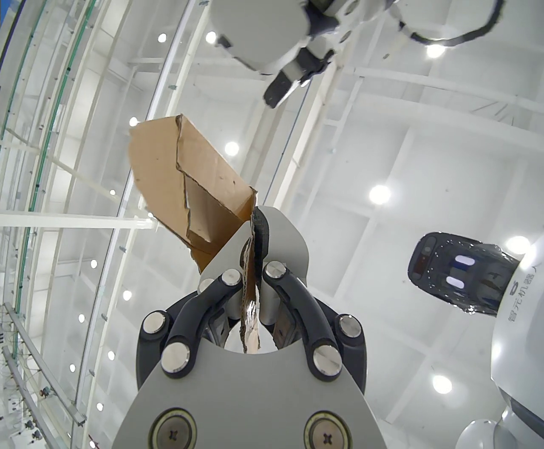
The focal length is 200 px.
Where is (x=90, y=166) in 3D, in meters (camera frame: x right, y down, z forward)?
(-3.881, -1.136, 4.349)

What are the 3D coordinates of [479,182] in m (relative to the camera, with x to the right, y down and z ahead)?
(2.674, -0.443, 2.364)

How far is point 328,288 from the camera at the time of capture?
353.4cm

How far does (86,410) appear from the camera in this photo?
176.94 inches

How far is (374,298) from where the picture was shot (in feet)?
10.42

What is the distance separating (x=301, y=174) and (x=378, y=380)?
3.70m

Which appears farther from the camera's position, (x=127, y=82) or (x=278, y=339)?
(x=127, y=82)

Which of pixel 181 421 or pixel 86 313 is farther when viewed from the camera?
pixel 86 313

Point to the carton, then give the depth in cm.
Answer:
[186, 199], 11.4 cm

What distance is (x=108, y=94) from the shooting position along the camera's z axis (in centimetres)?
408.2

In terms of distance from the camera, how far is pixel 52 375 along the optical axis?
182.65 inches

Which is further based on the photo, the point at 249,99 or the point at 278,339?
the point at 249,99

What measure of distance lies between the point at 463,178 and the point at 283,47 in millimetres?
3471

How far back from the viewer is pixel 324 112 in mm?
3249

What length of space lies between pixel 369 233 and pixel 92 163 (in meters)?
5.77

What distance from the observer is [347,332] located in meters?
0.07

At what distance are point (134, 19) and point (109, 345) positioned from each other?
23.375ft

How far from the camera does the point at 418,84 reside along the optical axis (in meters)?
2.69
